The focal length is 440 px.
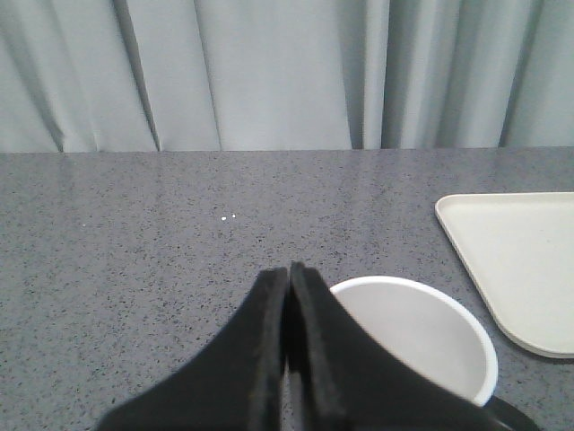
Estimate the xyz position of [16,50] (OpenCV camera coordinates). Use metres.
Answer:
(-0.344, -0.183, 0.562)

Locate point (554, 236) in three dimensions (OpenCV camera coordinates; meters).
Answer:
(0.265, 0.041, 0.440)

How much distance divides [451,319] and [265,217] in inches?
10.47

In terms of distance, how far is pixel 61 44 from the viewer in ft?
1.814

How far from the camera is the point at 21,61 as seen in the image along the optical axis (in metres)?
0.570

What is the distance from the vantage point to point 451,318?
0.245 metres

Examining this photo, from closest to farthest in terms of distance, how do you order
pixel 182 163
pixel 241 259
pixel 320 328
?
pixel 320 328 → pixel 241 259 → pixel 182 163

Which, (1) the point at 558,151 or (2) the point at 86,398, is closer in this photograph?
(2) the point at 86,398

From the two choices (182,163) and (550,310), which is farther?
(182,163)

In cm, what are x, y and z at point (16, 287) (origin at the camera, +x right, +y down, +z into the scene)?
(-23.6, 8.0, 38.6)

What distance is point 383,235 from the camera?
0.448m

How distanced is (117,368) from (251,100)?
0.392m

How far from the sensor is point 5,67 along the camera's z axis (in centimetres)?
56.7

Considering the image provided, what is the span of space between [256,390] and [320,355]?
1.5 centimetres

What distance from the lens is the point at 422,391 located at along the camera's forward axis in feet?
0.210

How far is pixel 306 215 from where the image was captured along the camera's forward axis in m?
0.483

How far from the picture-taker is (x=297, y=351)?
95mm

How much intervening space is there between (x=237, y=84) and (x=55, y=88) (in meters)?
0.237

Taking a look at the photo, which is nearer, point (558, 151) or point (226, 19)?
point (226, 19)

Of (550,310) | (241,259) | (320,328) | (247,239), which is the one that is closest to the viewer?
(320,328)

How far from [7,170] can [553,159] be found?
0.727m

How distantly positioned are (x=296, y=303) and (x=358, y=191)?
1.424 feet

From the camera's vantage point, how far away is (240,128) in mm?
624
